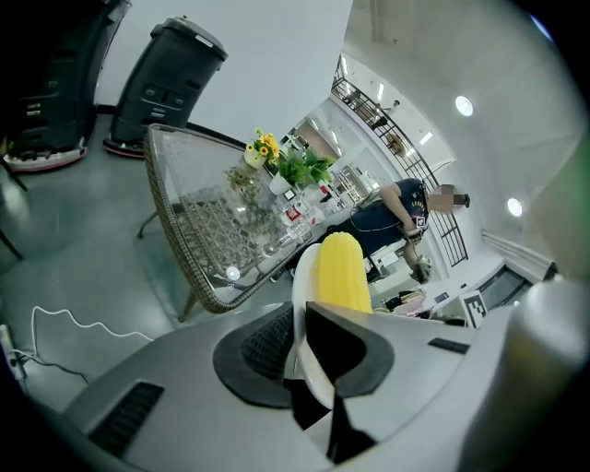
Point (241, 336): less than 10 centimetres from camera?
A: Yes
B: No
A
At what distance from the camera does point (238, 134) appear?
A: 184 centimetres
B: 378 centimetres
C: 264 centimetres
A
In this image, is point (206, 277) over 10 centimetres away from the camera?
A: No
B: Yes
B
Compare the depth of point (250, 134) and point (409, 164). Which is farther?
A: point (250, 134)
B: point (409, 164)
B
